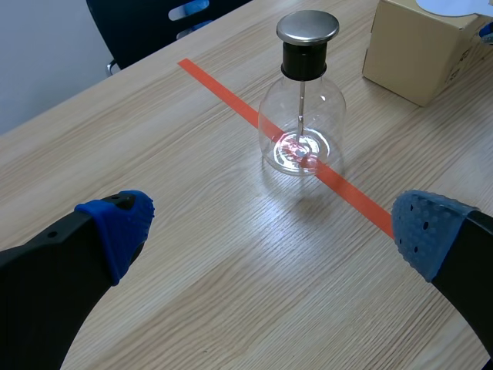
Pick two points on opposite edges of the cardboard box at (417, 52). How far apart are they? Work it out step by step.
Actual span ≈ 12.9 cm
Edge pixels: (370, 41), (471, 65)
Apparent span = sqrt((471 - 370)^2 + (65 - 41)^2) = 104 px
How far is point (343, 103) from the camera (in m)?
0.299
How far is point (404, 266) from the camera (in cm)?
27.0
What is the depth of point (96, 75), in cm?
82.6
